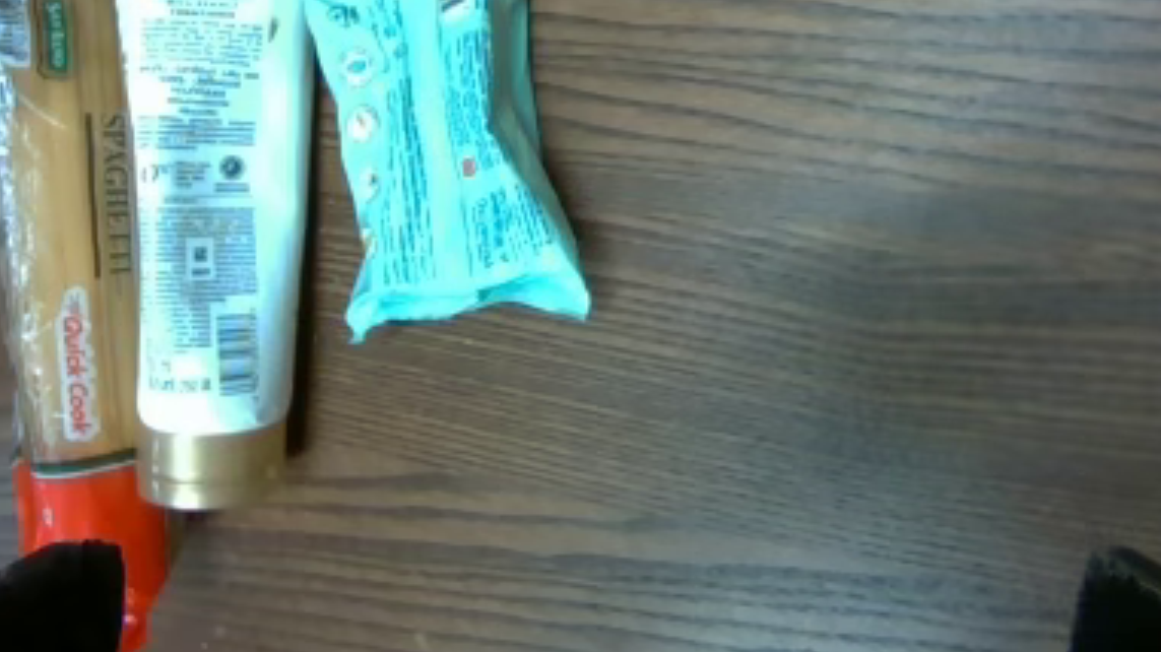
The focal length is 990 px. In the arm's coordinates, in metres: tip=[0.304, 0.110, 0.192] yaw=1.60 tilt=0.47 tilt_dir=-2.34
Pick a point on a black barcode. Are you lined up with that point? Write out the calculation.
Black barcode: pixel (236, 330)
Spot straight below the gripper: (827, 295)
Error right in the picture ≈ -0.183 m
Error up in the picture ≈ -0.018 m
Picture right, in the arm's axes = (cos(yaw), sin(yaw)) = (cos(1.60), sin(1.60)) = (-0.029, 1.000)
Picture up, in the arm's axes = (-sin(yaw), cos(yaw)) = (-1.000, -0.029)
Move = error right * picture right + error up * picture up = -0.183 * (-0.029, 1.000) + (-0.018) * (-1.000, -0.029) = (0.023, -0.182) m
Goal = tip + move = (0.304, 0.110) + (0.023, -0.182) = (0.327, -0.072) m
Distance to move = sqrt(0.023^2 + (-0.182)^2) = 0.183 m
Lined up (within 0.02 m)? 0.183 >= 0.02, so no
